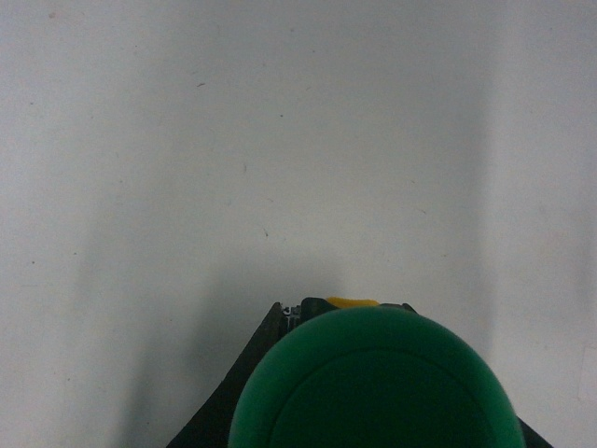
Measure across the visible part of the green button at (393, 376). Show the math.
Actual size ~ 4.2 cm
Edges: (250, 376), (495, 376)
Size in the image = 495 - 250 = 245 px
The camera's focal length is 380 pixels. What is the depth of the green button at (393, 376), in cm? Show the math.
Depth = focal length * actual size / size in the image = 380 * 4.2 / 245 = 6.5 cm
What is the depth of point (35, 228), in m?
0.122
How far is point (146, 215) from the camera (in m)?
0.125
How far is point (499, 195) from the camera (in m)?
0.135
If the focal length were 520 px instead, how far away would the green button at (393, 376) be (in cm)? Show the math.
Depth = focal length * actual size / size in the image = 520 * 4.2 / 245 = 8.9 cm
